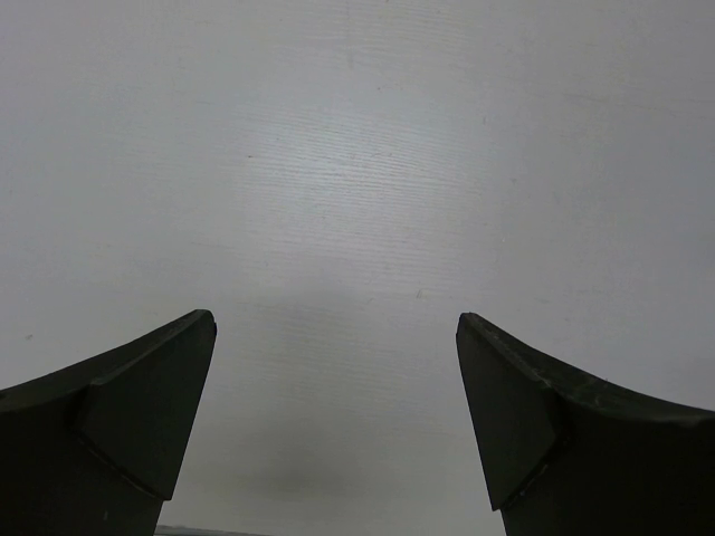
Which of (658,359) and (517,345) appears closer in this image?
(517,345)

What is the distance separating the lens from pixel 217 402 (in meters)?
0.34

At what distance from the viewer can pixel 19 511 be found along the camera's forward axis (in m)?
0.07

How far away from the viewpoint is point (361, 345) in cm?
34.5

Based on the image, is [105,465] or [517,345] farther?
[517,345]

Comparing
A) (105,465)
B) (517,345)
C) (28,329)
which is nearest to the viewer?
(105,465)

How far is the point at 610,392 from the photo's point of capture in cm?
7.9

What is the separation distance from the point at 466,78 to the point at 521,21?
0.220ft

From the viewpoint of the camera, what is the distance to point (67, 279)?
33.0 centimetres

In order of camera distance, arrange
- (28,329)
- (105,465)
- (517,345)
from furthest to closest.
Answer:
(28,329) > (517,345) > (105,465)

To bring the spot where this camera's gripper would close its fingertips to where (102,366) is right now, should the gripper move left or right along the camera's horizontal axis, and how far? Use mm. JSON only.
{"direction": "left", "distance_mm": 48}

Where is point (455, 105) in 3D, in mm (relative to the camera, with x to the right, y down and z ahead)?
(85, -134, 351)

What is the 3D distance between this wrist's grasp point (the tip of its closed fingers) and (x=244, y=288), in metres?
0.20

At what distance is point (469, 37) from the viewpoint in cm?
35.2

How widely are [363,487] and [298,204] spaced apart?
22.8 cm

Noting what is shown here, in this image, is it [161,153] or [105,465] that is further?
[161,153]

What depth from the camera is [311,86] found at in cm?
34.3

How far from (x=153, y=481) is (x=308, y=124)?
0.29 meters

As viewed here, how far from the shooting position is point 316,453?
342 millimetres

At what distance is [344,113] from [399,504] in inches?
12.30

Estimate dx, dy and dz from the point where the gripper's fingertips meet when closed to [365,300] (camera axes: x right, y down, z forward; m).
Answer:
(0.019, 0.006, 0.196)

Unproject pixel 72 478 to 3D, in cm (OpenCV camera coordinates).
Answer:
(-4.9, 3.7, 7.7)

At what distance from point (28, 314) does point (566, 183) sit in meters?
0.43

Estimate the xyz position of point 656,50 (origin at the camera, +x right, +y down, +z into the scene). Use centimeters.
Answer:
(25.7, -18.5, 36.2)

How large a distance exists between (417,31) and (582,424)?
35.5cm

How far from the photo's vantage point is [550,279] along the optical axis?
1.169 feet

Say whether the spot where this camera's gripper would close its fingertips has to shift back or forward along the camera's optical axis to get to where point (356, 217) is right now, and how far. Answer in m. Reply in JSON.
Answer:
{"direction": "forward", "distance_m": 0.196}
